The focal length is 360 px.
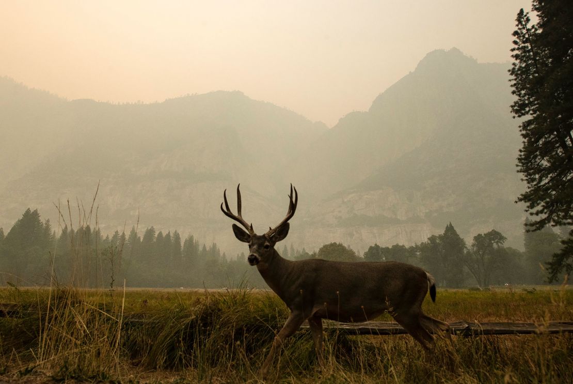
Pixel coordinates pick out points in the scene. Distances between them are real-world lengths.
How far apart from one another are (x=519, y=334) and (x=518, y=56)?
70.4 ft

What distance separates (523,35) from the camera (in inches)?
866

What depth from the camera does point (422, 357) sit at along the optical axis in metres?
5.66

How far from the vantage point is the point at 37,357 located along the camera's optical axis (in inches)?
221

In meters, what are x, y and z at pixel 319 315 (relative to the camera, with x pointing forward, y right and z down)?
(5.89, 0.55, 2.02)

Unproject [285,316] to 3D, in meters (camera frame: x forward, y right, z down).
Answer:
(6.87, -0.02, 2.38)

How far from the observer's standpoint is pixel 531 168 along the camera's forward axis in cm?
2078

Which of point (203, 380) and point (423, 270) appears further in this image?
point (423, 270)

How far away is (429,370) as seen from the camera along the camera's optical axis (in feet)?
15.3

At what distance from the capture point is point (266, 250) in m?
6.54

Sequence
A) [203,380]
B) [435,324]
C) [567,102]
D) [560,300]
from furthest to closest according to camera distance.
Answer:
[567,102]
[435,324]
[203,380]
[560,300]

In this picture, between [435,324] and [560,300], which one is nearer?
[560,300]

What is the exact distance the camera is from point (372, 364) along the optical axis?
564 cm

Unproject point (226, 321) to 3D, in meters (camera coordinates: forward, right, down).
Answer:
(6.41, -1.08, 2.31)

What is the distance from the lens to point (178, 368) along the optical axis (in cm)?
599

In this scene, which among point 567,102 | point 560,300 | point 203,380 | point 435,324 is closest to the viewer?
point 560,300

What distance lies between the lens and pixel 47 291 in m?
7.48

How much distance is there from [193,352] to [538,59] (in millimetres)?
24459

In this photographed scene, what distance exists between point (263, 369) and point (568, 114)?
69.9 feet

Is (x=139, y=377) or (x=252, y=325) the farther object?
(x=252, y=325)

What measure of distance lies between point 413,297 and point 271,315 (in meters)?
2.62

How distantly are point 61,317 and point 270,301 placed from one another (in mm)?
3773

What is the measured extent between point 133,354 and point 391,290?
4.69 metres
